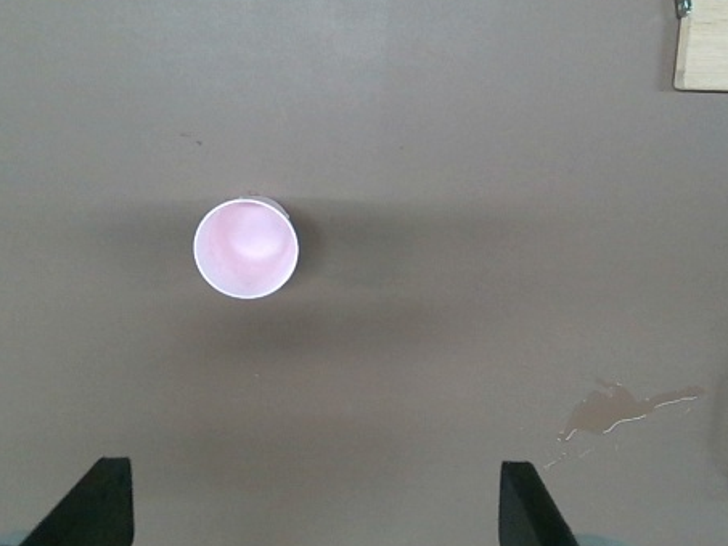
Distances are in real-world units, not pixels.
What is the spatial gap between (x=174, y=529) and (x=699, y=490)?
52.8 centimetres

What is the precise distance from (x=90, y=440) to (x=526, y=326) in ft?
1.377

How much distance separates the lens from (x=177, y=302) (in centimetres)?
55.6

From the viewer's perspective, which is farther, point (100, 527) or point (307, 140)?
point (307, 140)

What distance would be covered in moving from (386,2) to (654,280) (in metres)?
0.351

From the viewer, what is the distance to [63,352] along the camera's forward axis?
0.561 meters

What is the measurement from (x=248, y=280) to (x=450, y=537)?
342 mm

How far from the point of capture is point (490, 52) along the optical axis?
20.39 inches

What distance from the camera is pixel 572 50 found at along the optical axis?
522 millimetres

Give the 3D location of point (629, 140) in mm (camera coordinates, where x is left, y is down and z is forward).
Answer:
(-235, -118, 546)

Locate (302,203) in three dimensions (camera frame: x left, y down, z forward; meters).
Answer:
(0.053, -0.061, 0.541)

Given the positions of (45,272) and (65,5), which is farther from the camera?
(45,272)

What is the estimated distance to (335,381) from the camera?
1.922 ft

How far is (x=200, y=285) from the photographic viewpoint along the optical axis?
55.3 centimetres

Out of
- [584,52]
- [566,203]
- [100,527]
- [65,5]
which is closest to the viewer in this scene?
[100,527]

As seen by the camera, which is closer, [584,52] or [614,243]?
[584,52]

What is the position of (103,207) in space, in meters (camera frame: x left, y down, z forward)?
(0.224, -0.056, 0.530)

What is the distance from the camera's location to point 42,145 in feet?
1.683

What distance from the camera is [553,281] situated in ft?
1.886

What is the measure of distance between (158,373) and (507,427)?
33.3 centimetres

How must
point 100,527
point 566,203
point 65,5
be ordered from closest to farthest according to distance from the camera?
1. point 100,527
2. point 65,5
3. point 566,203

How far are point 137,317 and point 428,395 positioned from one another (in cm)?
27.7

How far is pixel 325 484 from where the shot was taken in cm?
61.3
